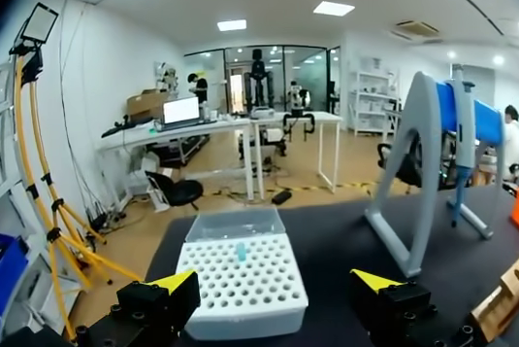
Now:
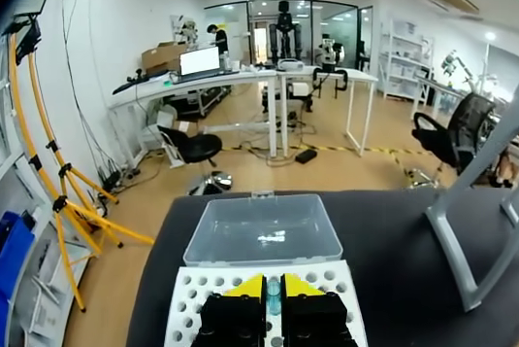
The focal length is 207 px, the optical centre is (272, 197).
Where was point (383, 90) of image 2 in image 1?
[353, 128]
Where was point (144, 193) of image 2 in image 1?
[130, 236]
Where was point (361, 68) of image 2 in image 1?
[332, 108]
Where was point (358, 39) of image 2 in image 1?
[328, 80]
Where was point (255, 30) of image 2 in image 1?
[231, 77]
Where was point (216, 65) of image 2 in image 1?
[196, 114]
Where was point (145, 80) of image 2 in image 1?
[131, 126]
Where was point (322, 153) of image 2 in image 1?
[296, 193]
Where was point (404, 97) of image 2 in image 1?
[373, 132]
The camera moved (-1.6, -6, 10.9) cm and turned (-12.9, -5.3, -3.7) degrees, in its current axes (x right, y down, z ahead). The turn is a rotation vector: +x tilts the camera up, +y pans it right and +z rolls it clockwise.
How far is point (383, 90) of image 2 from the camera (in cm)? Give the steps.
Match in image 1: (353, 128)
Lens distortion: too large to triangulate
Depth by eye ≈ 348.6 cm
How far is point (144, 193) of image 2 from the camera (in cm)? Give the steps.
Match in image 1: (130, 236)
Lens distortion: too large to triangulate
Depth by eye ≈ 154.9 cm
